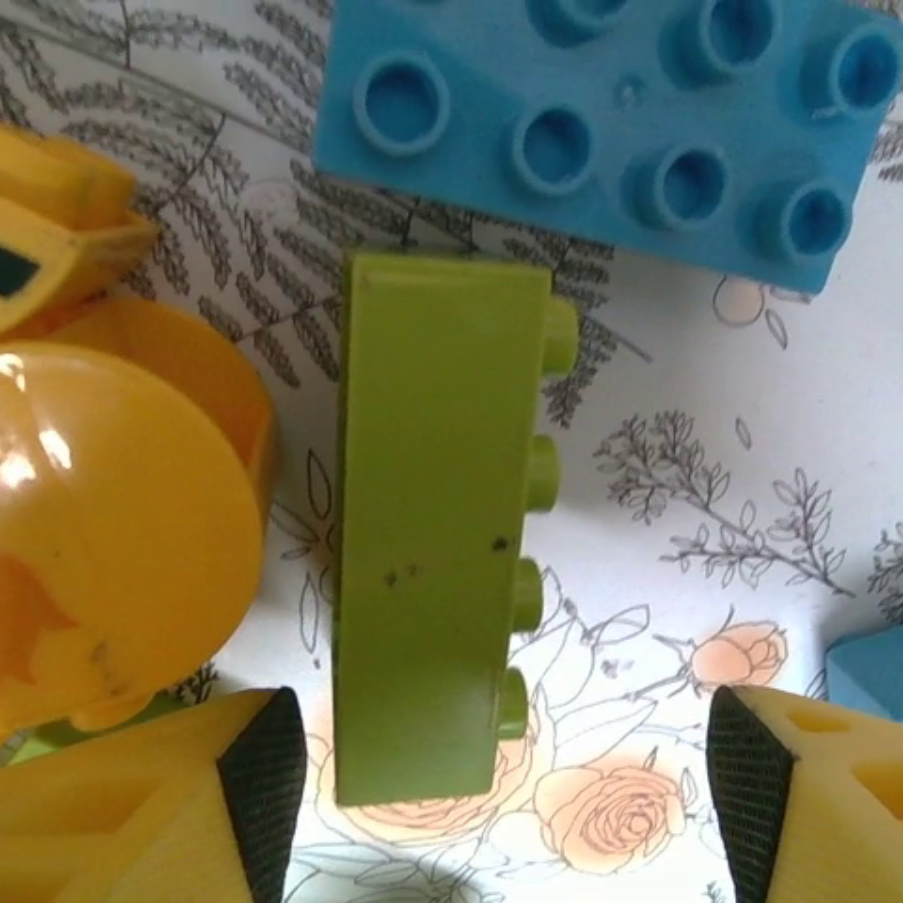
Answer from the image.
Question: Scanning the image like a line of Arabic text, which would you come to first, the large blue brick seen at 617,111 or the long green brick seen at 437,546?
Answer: the large blue brick

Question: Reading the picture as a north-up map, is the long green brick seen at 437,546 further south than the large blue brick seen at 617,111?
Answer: yes

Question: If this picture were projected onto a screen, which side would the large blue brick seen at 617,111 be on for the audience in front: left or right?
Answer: right

